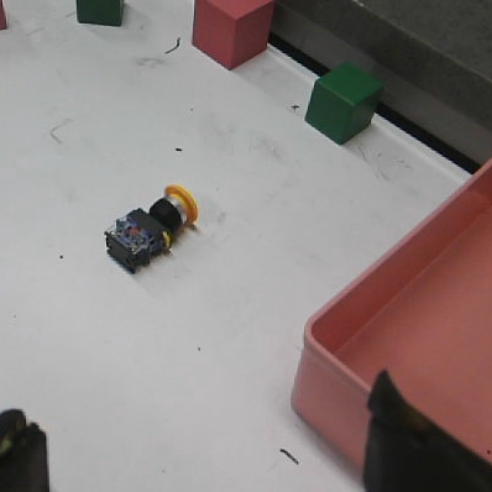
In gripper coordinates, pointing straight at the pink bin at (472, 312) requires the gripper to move down.
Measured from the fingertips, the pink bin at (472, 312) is 17.2 inches away.
